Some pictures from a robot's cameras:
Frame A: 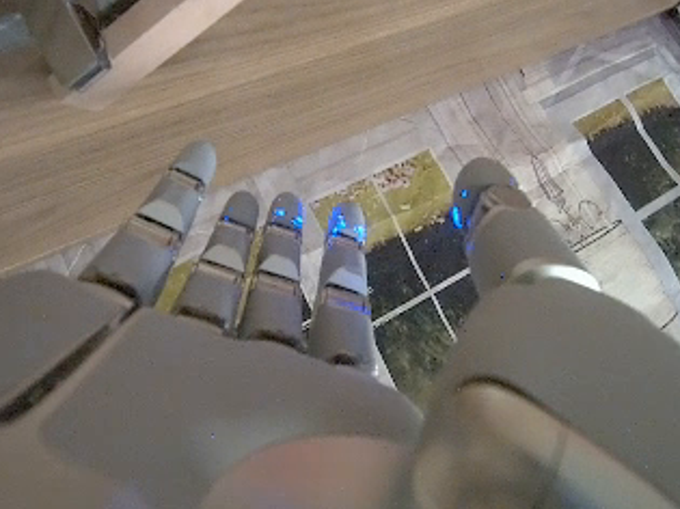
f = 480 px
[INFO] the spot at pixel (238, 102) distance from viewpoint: 324mm
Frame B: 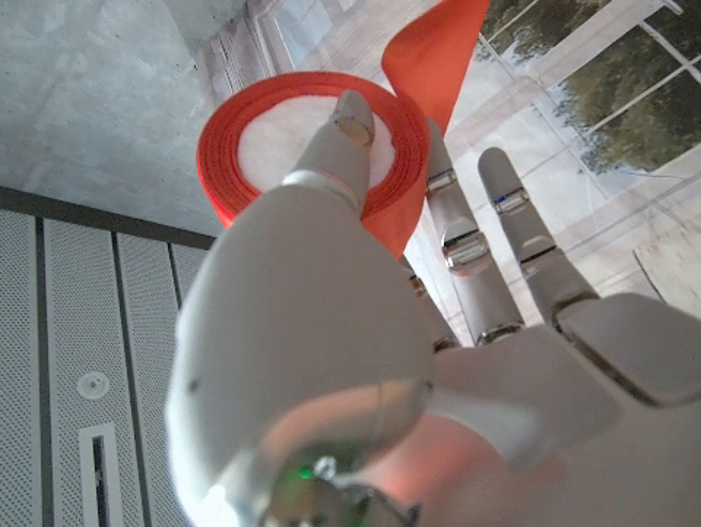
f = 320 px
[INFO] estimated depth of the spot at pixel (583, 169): 356mm
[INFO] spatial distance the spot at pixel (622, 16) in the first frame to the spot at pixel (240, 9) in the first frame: 543mm
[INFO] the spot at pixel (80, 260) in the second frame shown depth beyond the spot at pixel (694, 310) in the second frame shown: 873mm
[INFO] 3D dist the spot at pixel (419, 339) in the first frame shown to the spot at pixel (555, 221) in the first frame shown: 203mm
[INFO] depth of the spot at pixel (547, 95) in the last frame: 392mm
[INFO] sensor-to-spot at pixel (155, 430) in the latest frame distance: 1056mm
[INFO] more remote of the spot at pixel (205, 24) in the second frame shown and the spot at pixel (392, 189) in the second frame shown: the spot at pixel (205, 24) in the second frame shown
